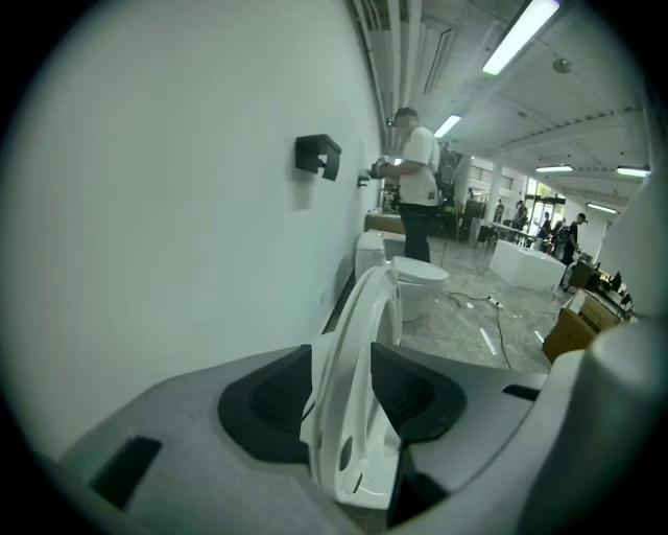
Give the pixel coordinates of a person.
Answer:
(418,184)

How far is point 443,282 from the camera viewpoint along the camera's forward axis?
101.2 centimetres

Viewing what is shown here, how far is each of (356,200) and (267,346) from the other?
1.405 meters

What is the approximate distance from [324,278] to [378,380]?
0.828 meters

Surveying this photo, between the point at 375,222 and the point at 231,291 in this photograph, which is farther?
the point at 375,222

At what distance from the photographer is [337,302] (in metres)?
1.331

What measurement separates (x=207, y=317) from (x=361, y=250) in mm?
881

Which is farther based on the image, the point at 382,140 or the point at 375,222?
the point at 382,140

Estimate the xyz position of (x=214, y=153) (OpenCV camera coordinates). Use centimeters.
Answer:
(-22.1, -20.3, 20.0)

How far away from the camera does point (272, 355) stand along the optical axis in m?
0.080

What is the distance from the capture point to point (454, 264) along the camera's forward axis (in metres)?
2.420

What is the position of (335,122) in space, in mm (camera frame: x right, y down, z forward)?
(-19, -759, 658)

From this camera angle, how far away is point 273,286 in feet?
1.498

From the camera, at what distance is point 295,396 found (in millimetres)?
75

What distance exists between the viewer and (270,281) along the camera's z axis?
43.9 cm

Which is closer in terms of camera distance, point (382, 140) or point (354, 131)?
point (354, 131)

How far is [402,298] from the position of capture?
113.2 centimetres

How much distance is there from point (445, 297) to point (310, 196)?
5.597ft
